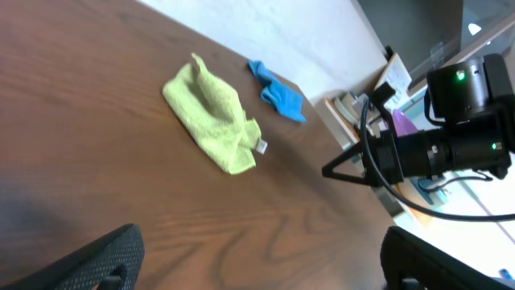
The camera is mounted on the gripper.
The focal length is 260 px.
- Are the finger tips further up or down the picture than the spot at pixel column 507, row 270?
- Up.
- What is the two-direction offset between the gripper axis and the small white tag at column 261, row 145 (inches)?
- Right 0.1 inches and down 5.3 inches.
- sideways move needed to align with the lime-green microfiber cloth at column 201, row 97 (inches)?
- Left 3.9 inches.
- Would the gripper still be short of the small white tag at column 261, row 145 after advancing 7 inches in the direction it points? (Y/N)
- Y.
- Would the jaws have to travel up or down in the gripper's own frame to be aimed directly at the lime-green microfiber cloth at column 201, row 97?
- Down.
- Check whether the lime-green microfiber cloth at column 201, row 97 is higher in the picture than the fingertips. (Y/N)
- Y.
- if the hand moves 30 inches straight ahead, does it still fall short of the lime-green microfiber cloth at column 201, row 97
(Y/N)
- N.
